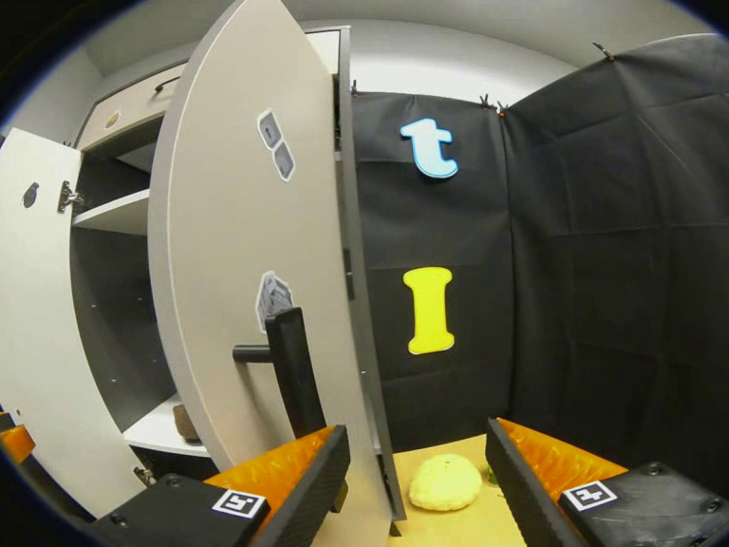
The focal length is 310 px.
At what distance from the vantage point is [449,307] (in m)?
1.000

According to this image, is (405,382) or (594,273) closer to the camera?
(594,273)

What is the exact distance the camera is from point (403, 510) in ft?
1.238

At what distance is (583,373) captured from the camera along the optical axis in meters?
0.717

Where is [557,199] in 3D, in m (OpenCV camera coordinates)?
(0.604, -0.281, 0.804)

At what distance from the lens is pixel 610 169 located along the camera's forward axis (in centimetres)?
57.9

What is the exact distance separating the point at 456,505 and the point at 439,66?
1767mm

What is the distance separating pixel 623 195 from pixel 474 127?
0.696 m

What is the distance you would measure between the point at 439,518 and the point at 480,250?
95.7 cm

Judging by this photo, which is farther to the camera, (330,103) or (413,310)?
(413,310)

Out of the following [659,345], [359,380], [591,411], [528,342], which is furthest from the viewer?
[528,342]

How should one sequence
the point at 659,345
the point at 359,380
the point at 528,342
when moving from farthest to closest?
1. the point at 528,342
2. the point at 659,345
3. the point at 359,380

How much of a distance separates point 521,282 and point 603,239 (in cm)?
39.4

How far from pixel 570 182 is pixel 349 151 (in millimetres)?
769

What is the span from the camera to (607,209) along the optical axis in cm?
62.0

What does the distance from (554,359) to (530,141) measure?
0.893 meters

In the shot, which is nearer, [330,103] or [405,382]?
[330,103]

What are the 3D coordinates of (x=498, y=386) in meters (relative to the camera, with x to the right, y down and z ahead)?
(0.515, 0.498, 1.027)

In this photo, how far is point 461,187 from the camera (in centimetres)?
102.1

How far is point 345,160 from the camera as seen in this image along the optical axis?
0.344 meters

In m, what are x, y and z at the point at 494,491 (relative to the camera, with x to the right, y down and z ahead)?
(0.294, 0.601, 0.507)

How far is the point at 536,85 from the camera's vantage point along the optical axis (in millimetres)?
1071

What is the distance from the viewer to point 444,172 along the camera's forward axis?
1006 mm
